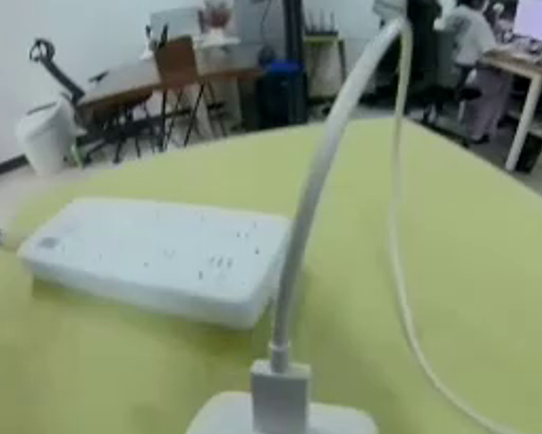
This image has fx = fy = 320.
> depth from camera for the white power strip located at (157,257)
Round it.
8 inches
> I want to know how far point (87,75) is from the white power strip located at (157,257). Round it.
124 inches
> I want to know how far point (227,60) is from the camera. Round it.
51 inches
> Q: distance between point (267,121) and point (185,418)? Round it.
96 inches
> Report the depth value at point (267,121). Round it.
96 inches
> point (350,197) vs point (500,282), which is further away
Point (350,197)
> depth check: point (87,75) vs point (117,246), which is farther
Point (87,75)
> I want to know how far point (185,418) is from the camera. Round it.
5 inches
